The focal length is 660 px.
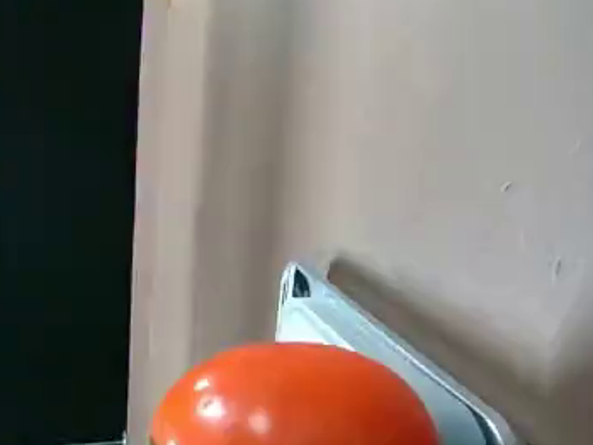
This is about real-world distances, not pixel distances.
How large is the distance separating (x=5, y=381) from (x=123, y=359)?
23.1 centimetres

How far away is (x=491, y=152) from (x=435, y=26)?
0.06 meters

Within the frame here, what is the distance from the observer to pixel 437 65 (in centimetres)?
24.0

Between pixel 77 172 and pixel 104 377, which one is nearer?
pixel 77 172

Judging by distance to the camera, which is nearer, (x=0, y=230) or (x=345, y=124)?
(x=345, y=124)

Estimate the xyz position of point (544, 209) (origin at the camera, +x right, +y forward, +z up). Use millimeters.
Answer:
(69, 179, 4)

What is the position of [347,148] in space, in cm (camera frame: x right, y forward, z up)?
(2.5, 31.6, 3.5)

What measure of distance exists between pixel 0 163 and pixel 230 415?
1261mm

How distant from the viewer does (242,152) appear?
0.52 m

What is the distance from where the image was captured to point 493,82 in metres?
0.21

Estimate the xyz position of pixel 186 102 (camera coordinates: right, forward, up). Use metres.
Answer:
(-0.125, 0.778, 0.136)

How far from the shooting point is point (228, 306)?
21.33 inches

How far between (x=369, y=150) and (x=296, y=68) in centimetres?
12.2

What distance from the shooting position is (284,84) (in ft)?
1.37

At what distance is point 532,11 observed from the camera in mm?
190

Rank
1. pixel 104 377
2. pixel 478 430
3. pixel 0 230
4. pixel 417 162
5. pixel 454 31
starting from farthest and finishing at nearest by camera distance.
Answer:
pixel 104 377 > pixel 0 230 > pixel 417 162 > pixel 454 31 > pixel 478 430

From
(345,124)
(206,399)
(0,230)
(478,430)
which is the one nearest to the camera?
(206,399)

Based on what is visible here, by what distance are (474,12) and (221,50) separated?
41.3 centimetres

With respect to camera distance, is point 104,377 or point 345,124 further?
point 104,377

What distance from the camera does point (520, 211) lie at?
0.19 metres

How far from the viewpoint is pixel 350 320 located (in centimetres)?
25.0

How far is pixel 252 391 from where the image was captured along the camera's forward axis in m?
0.14

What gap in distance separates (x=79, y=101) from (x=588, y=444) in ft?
4.15
